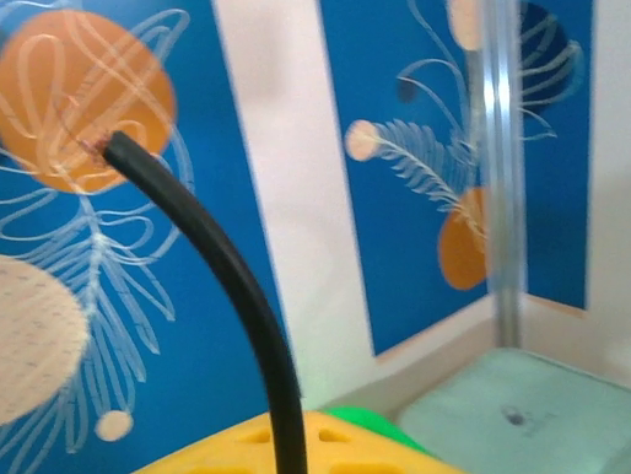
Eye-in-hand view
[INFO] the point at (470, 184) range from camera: 74.5 cm
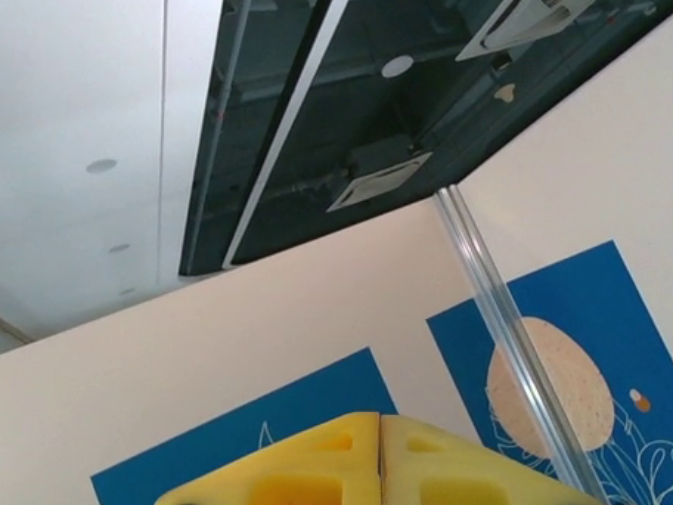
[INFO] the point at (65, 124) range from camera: 233.4 cm
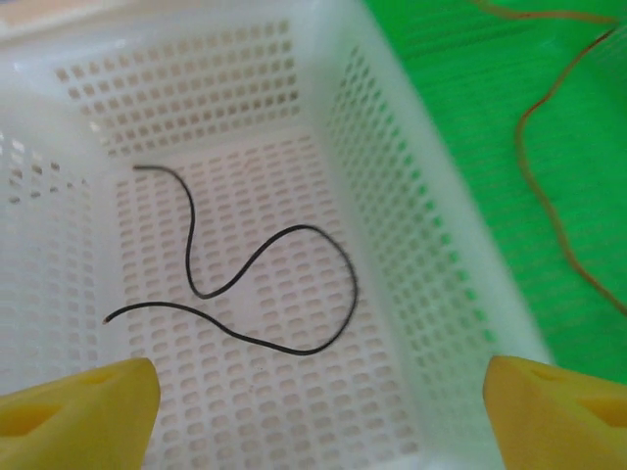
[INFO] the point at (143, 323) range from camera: 27.1 cm
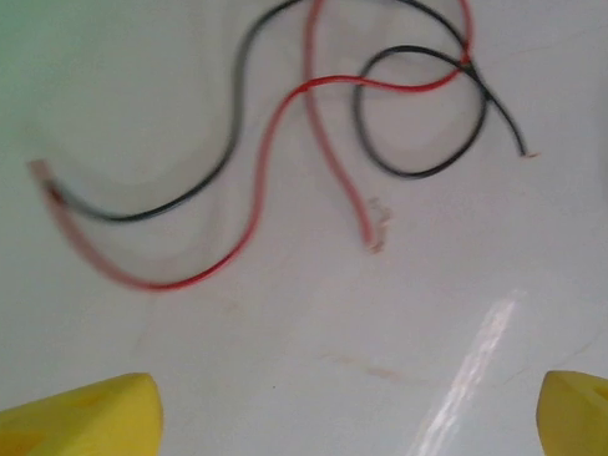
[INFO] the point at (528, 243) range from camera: 23.8 cm
